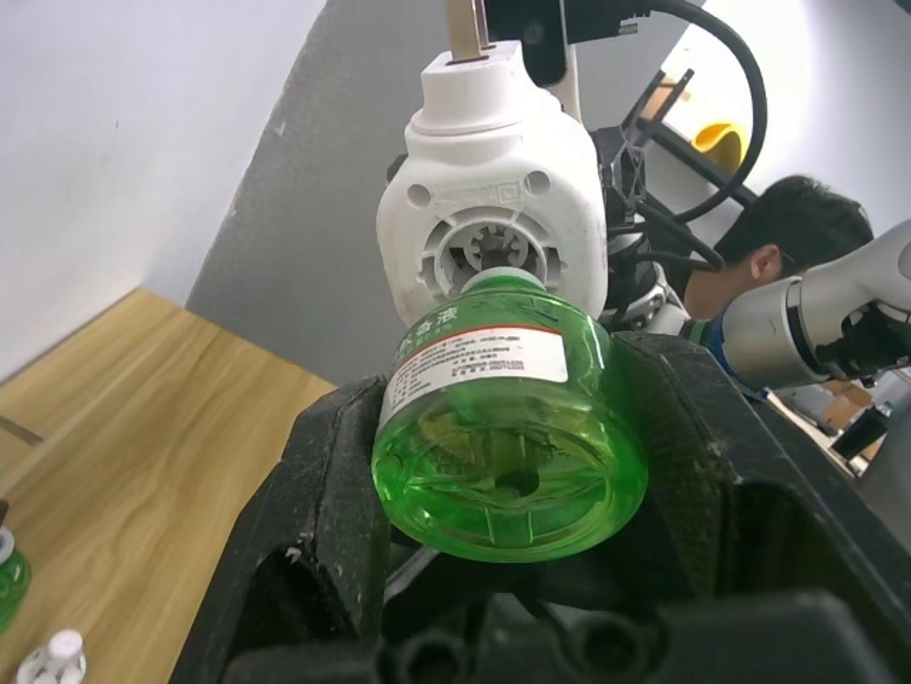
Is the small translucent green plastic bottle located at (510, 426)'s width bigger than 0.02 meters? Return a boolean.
true
